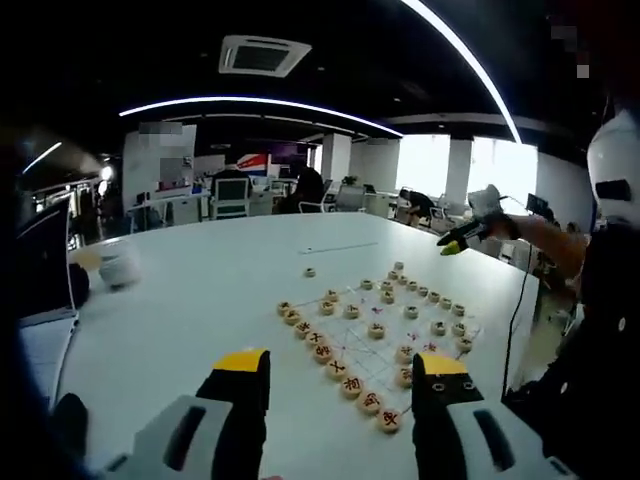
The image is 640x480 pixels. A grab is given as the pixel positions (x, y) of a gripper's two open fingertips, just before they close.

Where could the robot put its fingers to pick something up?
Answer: [[455, 337], [472, 354]]

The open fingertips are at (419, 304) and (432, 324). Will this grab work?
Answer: No

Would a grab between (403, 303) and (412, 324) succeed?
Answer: Yes

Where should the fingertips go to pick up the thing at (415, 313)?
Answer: [[391, 312], [428, 315]]

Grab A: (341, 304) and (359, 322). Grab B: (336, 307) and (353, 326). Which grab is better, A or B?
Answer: A

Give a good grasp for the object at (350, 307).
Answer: [[344, 324], [356, 303]]

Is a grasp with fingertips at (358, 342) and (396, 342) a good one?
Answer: No

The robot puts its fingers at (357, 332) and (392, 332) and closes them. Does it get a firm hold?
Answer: Yes

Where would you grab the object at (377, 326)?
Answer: [[361, 328], [390, 335]]

